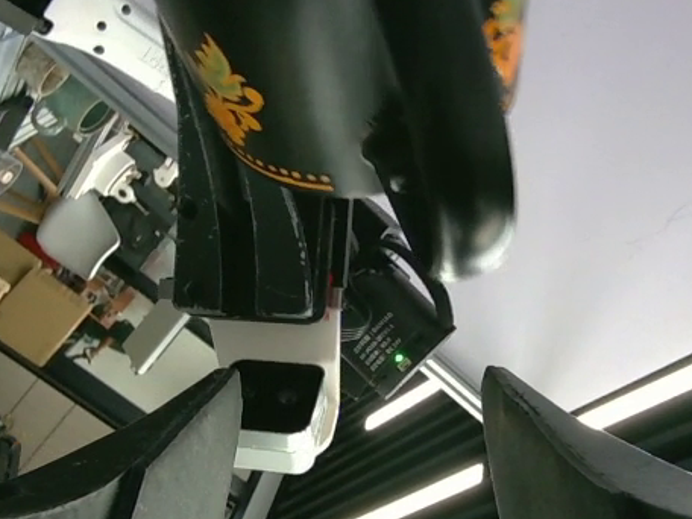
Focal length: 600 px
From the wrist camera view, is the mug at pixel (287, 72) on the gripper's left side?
yes

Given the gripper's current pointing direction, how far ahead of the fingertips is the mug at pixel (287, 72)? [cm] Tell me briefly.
Approximately 4.5 centimeters.

